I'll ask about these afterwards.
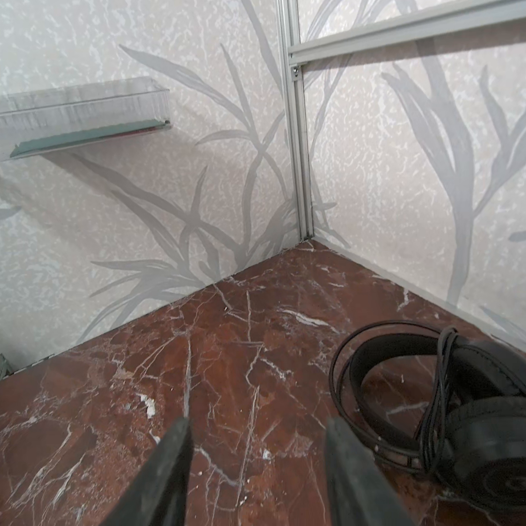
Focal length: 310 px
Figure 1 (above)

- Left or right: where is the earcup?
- right
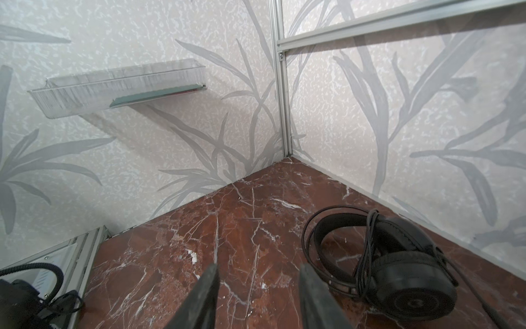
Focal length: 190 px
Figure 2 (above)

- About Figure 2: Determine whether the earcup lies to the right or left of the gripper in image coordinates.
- right
